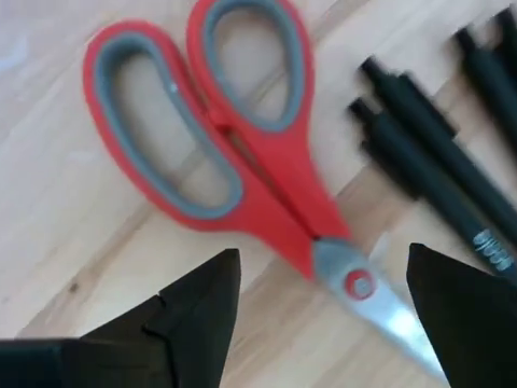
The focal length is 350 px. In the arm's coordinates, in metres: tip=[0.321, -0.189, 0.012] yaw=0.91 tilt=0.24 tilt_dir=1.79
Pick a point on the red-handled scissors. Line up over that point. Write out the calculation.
Red-handled scissors: at (283, 210)
Spot straight below the gripper: (315, 251)
Error right in the picture: about -0.011 m
Error up in the picture: about 0.014 m
Picture right, in the arm's axes = (cos(yaw), sin(yaw)) = (cos(0.91), sin(0.91)) = (0.614, 0.790)
Picture up, in the arm's axes = (-sin(yaw), cos(yaw)) = (-0.790, 0.614)
Move = error right * picture right + error up * picture up = -0.011 * (0.614, 0.790) + 0.014 * (-0.790, 0.614) = (-0.018, 0.000) m
New position = tip + move = (0.321, -0.189) + (-0.018, 0.000) = (0.303, -0.189) m
Length of the move = sqrt((-0.018)^2 + 0.000^2) = 0.018 m
Lined up before moving (within 0.02 m)? 0.018 < 0.02, so yes
